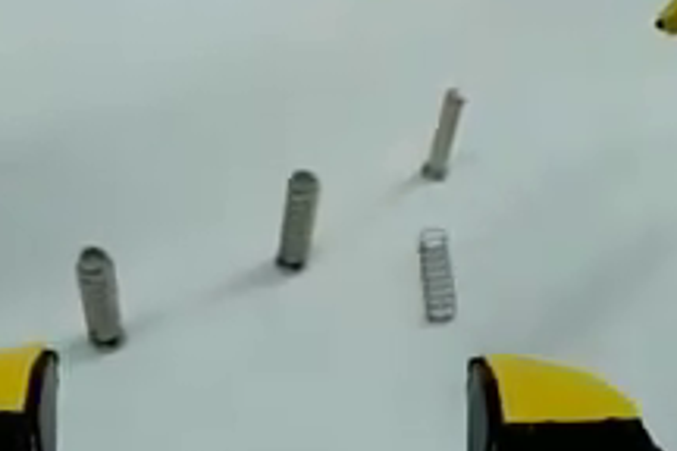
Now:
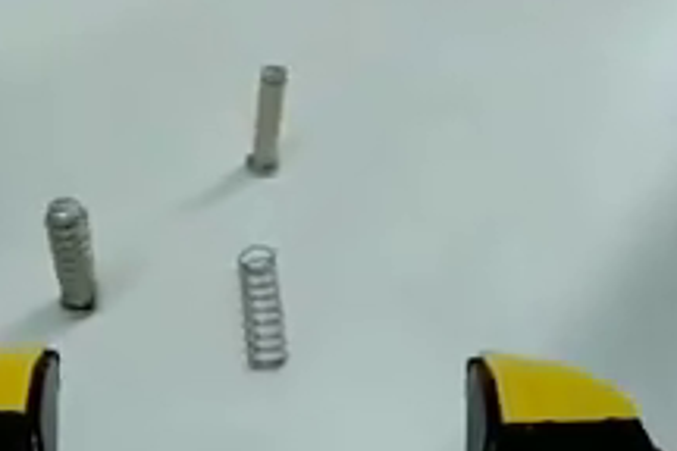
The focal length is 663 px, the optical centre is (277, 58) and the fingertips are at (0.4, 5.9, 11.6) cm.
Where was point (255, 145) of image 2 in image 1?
[431, 154]
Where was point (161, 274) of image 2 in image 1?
[347, 252]
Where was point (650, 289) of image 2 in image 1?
out of view
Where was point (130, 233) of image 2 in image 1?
[329, 213]
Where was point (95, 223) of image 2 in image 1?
[321, 194]
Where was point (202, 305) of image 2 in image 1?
[379, 280]
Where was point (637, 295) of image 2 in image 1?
out of view
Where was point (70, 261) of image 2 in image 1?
[296, 223]
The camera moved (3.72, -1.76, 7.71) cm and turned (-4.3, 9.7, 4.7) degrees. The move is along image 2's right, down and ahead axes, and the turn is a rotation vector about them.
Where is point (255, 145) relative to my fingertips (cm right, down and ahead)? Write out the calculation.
Same point in image 1: (431, 154)
Lens distortion: too large to triangulate
Estimated depth: about 30.9 cm
Right of the camera = (x - centre x) * depth / focal length = (255 - 277) * 30.9 / 663 = -1.0 cm
Down from the camera = (y - centre y) * depth / focal length = (145 - 58) * 30.9 / 663 = 4.1 cm
Offset = (right, down, depth) - fingertips = (-1.0, 4.1, 30.9) - (0.4, 5.9, 11.6) = (-1.4, -1.8, 19.3) cm
Between the fingers? no
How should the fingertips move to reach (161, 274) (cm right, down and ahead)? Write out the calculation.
Same point in image 1: (347, 252)
Lens distortion: too large to triangulate
Estimated depth: about 26.2 cm
Right of the camera: about -4.8 cm
Down from the camera: about 8.9 cm
Offset = (right, down, depth) - fingertips = (-4.8, 8.9, 26.2) - (0.4, 5.9, 11.6) = (-5.2, 3.0, 14.6) cm
Between the fingers? no
